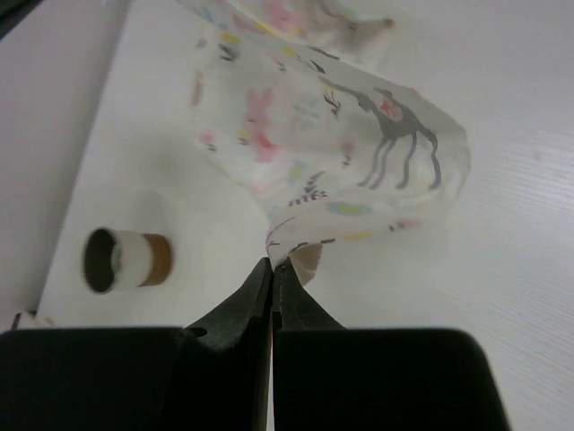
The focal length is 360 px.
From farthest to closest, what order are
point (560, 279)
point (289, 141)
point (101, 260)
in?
point (101, 260) > point (289, 141) > point (560, 279)

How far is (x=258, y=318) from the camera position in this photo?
0.084 m

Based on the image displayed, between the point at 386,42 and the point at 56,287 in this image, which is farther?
the point at 56,287

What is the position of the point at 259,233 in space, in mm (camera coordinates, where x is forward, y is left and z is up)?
(395, 32, -16)

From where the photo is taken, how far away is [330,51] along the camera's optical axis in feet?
1.172

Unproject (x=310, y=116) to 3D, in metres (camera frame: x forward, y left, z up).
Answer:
(0.349, -0.022, 0.100)

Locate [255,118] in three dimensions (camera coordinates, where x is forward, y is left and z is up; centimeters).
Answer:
(39.0, 3.7, 10.9)

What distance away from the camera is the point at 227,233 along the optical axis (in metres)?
0.418

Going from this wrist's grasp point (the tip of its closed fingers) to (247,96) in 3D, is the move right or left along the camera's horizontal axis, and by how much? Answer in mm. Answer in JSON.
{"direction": "left", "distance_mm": 40}

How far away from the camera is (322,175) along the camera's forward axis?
1.099 ft

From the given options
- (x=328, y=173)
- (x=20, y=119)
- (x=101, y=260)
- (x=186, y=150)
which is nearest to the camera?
(x=328, y=173)

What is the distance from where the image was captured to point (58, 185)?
591 millimetres

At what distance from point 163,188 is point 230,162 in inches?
4.99

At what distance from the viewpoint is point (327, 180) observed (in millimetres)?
331

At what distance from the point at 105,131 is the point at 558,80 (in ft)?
1.905

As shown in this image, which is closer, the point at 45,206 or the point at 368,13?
the point at 368,13

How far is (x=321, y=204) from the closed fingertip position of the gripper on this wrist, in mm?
185

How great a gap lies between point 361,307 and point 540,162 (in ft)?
0.613

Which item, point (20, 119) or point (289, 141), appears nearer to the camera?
point (289, 141)

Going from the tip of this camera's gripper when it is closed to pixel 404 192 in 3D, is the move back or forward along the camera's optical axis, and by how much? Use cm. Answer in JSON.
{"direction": "forward", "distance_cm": 15.1}

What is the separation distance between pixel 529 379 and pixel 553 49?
0.251m

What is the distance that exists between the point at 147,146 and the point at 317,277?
1.051 feet

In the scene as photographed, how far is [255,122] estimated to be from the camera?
390 millimetres

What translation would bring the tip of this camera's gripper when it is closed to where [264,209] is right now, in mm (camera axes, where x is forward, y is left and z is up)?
(238, 22, 28)

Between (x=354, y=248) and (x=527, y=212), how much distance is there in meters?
0.143

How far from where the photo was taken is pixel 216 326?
0.257 feet

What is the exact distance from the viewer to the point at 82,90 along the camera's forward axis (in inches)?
22.02
